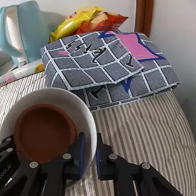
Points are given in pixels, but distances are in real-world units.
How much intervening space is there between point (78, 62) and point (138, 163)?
0.197 metres

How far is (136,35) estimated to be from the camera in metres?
0.230

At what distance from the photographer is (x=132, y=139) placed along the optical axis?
14.7 centimetres

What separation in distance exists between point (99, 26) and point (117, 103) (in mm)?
178

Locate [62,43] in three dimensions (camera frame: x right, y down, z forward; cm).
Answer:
(-7.8, -12.7, 21.1)

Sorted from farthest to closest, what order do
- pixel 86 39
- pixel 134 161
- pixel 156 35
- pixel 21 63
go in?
pixel 156 35 > pixel 21 63 > pixel 86 39 > pixel 134 161

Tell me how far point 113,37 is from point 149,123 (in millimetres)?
187

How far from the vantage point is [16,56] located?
8.16 inches

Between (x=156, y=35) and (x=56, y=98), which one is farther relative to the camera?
(x=156, y=35)

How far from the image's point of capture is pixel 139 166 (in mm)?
65

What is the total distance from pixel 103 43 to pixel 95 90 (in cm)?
11.0

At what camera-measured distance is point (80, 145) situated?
86 mm

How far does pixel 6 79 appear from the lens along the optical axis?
8.60 inches

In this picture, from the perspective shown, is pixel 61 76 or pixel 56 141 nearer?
pixel 56 141

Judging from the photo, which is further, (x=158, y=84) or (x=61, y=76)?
(x=158, y=84)

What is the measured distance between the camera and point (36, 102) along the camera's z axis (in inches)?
5.08

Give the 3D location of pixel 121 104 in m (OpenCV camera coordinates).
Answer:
(0.041, 0.011, 0.185)

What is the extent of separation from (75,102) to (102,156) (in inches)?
2.67

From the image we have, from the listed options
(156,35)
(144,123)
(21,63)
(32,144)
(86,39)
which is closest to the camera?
(32,144)

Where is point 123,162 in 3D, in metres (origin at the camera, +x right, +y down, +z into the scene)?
(0.019, 0.047, 0.067)

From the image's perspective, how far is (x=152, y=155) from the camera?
0.130 metres

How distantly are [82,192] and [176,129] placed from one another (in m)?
0.188

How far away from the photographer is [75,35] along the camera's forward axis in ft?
0.705
